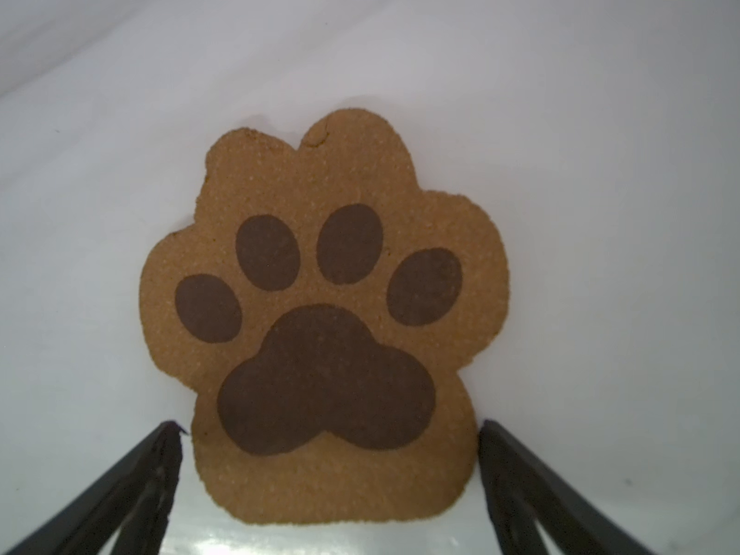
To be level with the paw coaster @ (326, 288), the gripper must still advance 1 inch.
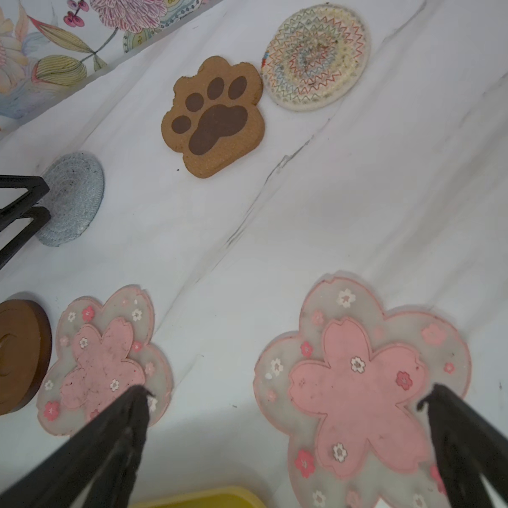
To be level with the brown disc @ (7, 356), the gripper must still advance 6 inches.
